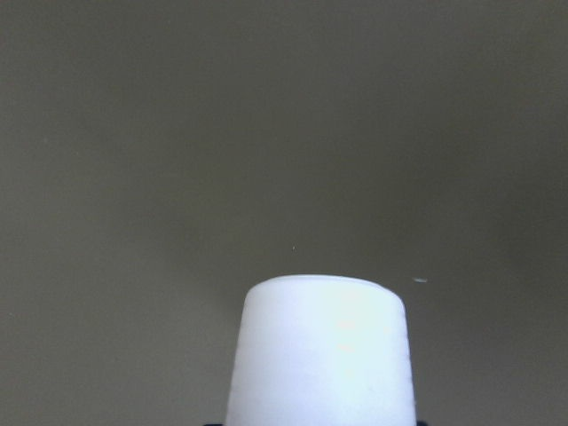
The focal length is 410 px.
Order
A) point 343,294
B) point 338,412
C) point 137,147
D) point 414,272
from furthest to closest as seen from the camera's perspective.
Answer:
point 414,272 > point 137,147 > point 343,294 > point 338,412

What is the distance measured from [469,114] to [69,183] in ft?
0.88

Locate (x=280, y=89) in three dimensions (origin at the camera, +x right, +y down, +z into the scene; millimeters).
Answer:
(-3, -80, 260)

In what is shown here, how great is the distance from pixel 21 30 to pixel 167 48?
0.09 metres

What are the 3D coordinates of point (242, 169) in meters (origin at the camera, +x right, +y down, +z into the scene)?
(-0.028, -0.030, 0.275)

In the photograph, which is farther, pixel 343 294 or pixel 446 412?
pixel 446 412

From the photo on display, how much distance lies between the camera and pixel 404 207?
11.16 inches

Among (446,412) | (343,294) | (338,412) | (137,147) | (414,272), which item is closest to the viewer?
(338,412)

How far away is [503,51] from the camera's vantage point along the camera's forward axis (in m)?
0.26

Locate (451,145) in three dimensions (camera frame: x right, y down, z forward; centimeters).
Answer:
(11.0, -4.6, 27.1)

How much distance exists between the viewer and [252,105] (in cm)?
26.3

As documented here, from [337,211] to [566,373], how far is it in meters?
0.23

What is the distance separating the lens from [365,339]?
0.390 feet

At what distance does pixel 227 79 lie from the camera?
25.9 cm

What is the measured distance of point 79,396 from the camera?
326 millimetres

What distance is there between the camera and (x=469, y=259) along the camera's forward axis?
0.968 feet

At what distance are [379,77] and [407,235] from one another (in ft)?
0.36

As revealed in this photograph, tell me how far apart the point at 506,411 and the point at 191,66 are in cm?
35.5

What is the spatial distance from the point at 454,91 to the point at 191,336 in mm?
251

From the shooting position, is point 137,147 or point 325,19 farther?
point 137,147

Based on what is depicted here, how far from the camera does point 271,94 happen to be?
0.857ft

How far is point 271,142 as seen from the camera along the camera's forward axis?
10.63 inches

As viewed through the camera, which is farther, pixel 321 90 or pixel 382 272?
pixel 382 272
